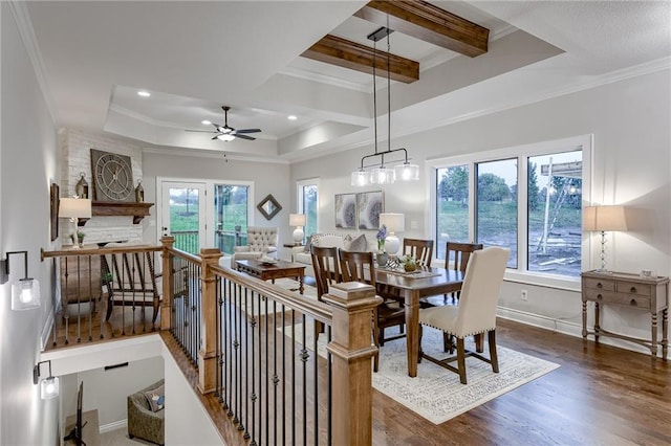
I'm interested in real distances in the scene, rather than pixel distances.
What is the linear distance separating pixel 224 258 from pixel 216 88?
525 centimetres

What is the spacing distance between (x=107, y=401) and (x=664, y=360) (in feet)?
26.2

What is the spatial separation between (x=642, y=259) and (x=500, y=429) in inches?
98.4

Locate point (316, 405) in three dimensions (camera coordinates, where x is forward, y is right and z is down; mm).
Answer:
(1528, -80, 752)

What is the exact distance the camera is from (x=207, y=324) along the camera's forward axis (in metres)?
2.78

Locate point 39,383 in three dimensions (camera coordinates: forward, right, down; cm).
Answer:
(330, -263, 143)

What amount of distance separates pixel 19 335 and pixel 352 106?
4.13 meters

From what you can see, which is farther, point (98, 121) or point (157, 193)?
point (157, 193)

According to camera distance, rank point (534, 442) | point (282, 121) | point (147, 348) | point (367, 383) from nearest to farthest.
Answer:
point (367, 383)
point (534, 442)
point (147, 348)
point (282, 121)

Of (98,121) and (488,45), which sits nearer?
(488,45)

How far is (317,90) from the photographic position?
4.68 meters

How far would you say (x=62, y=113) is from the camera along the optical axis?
15.0 feet

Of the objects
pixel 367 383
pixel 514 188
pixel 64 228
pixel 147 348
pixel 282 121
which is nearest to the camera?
pixel 367 383

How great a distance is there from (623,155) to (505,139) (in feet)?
4.20

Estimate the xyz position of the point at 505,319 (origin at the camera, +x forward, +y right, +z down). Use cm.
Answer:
(466, 214, 122)

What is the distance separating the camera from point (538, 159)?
4.47 m

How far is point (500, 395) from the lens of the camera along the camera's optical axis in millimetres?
2730

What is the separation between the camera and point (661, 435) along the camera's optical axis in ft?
7.39

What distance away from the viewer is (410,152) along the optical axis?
19.7 ft

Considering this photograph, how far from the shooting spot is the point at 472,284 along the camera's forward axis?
2.82 metres

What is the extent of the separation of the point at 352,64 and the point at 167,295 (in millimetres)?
3187

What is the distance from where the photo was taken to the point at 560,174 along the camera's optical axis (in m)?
4.28

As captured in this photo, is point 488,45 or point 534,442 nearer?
point 534,442
